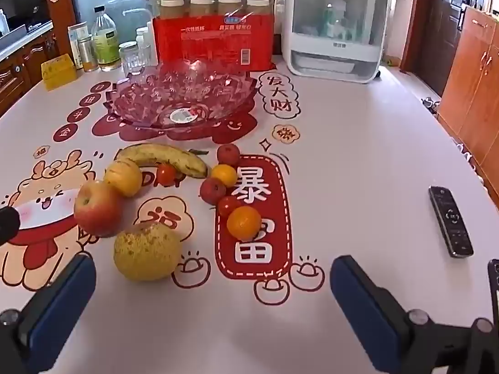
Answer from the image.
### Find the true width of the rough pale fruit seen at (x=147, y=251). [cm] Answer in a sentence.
To fit around the rough pale fruit seen at (x=147, y=251), the fingers should spread 7.1 centimeters.

